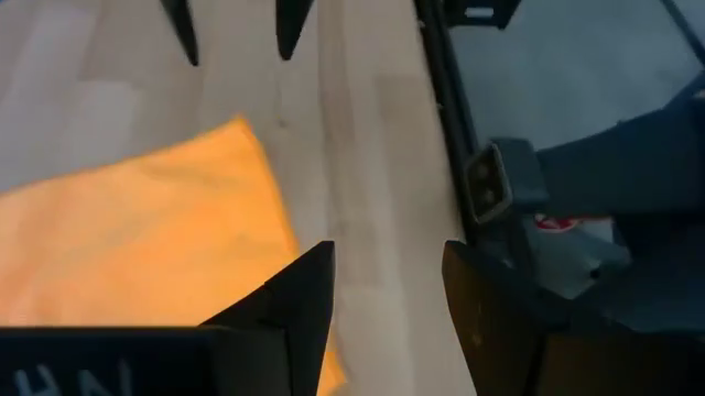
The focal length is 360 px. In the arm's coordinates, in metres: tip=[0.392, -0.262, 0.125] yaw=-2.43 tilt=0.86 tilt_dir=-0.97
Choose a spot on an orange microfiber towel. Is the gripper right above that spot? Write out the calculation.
Orange microfiber towel: at (145, 238)
Going straight down, the gripper lands at: (348, 331)
Gap right in the image: about -0.133 m
Gap up in the image: about 0.055 m
Image right, in the arm's axes = (cos(yaw), sin(yaw)) = (cos(-2.43), sin(-2.43)) = (-0.757, -0.653)
Image up, in the arm's axes = (-sin(yaw), cos(yaw)) = (0.653, -0.757)
Move = gap right * image right + gap up * image up = -0.133 * (-0.757, -0.653) + 0.055 * (0.653, -0.757) = (0.137, 0.045) m
New position = tip + move = (0.392, -0.262) + (0.137, 0.045) = (0.529, -0.217) m
Length of the move = sqrt(0.137^2 + 0.045^2) = 0.144 m
Lined up (within 0.02 m)? 0.144 >= 0.02, so no
